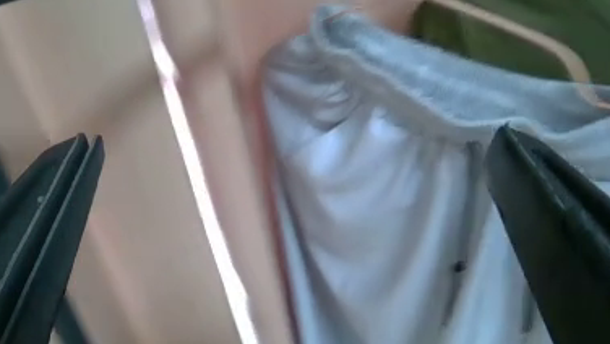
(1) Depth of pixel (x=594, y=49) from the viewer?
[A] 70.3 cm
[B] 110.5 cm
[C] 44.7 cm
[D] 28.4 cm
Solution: C
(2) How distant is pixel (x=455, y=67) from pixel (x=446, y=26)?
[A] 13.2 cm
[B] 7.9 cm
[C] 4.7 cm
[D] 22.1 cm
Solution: A
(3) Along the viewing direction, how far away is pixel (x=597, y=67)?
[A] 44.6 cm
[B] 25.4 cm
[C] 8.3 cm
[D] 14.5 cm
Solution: A
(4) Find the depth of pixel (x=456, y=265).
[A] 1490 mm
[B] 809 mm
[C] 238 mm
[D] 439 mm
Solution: D
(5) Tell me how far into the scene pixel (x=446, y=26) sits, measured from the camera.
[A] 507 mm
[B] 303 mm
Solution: A
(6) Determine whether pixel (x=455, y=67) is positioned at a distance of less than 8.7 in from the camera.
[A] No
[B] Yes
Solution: A
